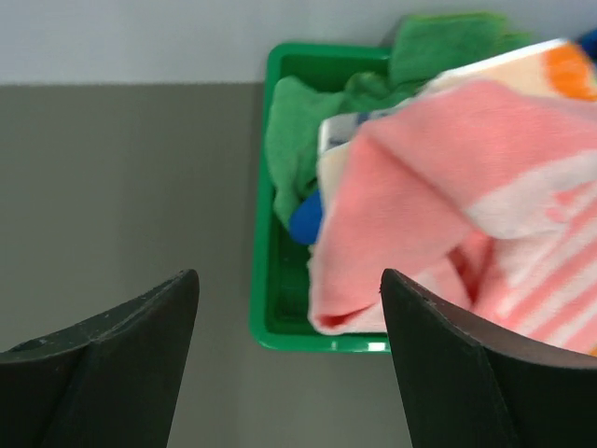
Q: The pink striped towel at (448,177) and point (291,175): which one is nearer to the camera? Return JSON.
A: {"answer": "pink striped towel at (448,177)"}
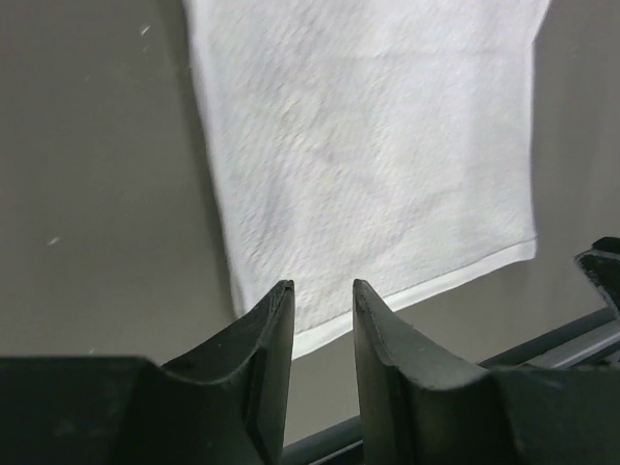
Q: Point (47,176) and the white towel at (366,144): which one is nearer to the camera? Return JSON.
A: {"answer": "point (47,176)"}
